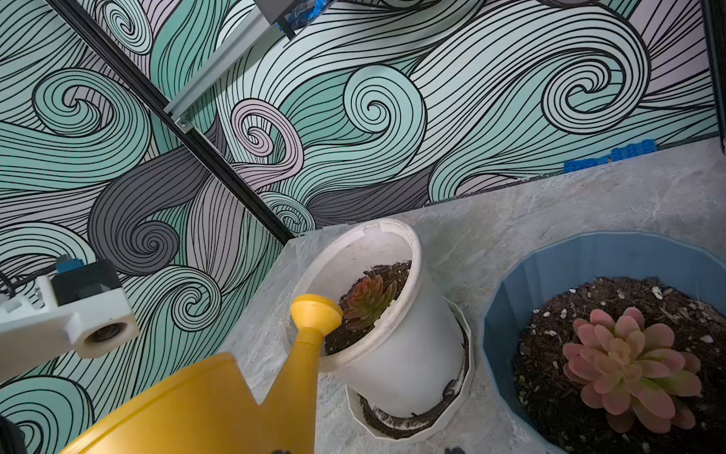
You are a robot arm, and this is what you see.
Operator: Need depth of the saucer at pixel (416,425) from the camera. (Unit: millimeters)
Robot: 333 mm
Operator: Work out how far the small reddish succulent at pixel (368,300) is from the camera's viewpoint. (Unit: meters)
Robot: 0.341 m
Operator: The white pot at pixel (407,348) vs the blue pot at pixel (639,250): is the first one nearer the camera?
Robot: no
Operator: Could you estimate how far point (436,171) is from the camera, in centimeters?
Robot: 57.8 cm
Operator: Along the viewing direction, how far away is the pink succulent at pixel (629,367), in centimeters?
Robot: 18.7 cm
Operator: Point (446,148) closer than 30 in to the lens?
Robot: yes
